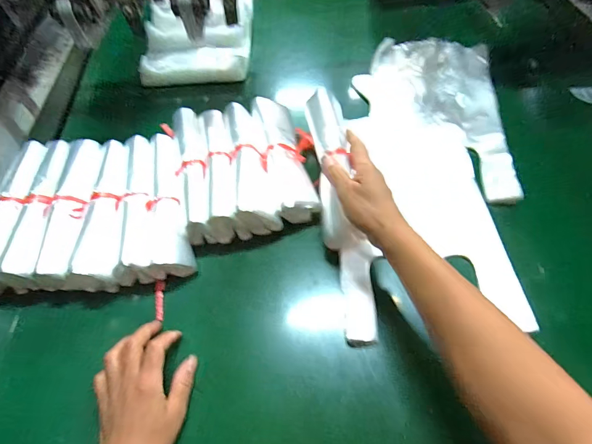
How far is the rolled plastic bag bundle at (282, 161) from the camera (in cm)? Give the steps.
Edges: (268, 98), (302, 222)
Physical size ≈ 18.7 cm
Size in pixels = √((302 - 268)² + (222 - 98)²) = 129 px
Focal length ≈ 350 px
Depth = focal length × physical size / size in pixels = 350 × 18.7 / 129 = 50.7 cm
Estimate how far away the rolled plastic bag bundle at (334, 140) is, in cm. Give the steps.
Edges: (319, 87), (345, 246)
Physical size ≈ 20.7 cm
Size in pixels = √((345 - 319)² + (246 - 87)²) = 161 px
Depth = focal length × physical size / size in pixels = 350 × 20.7 / 161 = 45.0 cm
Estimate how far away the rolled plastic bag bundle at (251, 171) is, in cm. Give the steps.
Edges: (235, 102), (260, 235)
Physical size ≈ 19.2 cm
Size in pixels = √((260 - 235)² + (235 - 102)²) = 135 px
Depth = focal length × physical size / size in pixels = 350 × 19.2 / 135 = 49.8 cm
